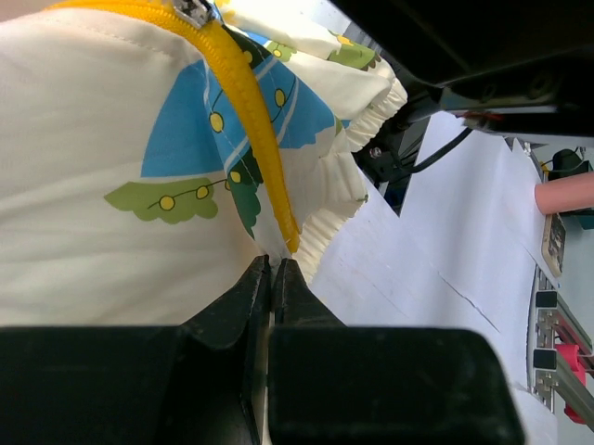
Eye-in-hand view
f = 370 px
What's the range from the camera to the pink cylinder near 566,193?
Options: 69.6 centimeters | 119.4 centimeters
69.6 centimeters
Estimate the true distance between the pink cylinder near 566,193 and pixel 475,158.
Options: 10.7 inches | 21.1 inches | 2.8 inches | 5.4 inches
10.7 inches
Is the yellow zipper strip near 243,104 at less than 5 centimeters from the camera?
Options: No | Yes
No
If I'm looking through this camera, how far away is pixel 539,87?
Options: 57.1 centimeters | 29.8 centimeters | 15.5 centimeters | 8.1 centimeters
8.1 centimeters
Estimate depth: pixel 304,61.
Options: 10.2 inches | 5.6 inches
10.2 inches
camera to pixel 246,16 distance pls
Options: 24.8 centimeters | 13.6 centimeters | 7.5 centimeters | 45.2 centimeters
24.8 centimeters
